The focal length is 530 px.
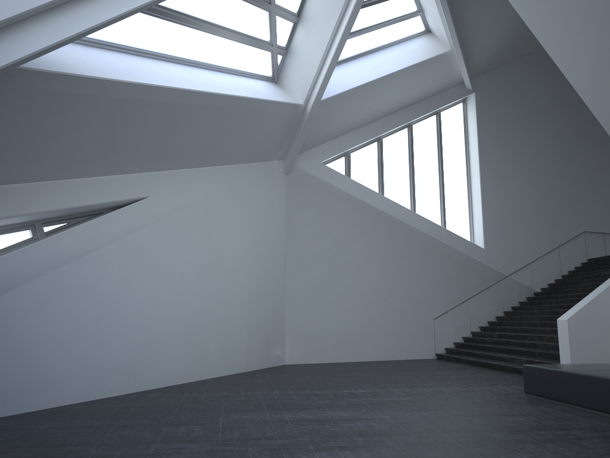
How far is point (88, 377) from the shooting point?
8500mm

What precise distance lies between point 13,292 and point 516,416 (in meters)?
7.09

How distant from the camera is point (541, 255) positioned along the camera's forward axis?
19.8 m

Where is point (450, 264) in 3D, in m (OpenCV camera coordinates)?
(4.93, 1.21, 17.97)

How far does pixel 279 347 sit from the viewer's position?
14797 millimetres

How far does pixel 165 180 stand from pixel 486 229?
1232cm

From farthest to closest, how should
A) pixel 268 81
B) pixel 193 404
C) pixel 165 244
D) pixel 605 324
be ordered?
pixel 268 81, pixel 605 324, pixel 165 244, pixel 193 404

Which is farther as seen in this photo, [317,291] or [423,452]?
[317,291]

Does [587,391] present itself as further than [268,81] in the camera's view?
No

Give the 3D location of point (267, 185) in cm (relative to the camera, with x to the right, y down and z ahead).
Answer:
(-106, -121, 1478)

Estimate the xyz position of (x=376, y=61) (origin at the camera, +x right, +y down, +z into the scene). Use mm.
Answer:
(2168, -5090, 16092)

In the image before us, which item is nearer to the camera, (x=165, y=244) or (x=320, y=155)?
(x=165, y=244)

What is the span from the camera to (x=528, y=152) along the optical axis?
20332 millimetres

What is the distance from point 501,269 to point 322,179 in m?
7.54

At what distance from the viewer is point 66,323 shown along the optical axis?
8.18 metres

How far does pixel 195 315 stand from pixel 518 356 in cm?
818

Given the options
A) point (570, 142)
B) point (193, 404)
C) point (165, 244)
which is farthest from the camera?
point (570, 142)

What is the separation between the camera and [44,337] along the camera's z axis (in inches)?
307

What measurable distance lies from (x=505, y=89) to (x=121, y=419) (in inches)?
731

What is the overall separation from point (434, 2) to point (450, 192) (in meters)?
7.00

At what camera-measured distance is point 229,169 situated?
13.1m

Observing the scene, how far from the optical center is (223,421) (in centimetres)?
677

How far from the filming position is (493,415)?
7090 mm
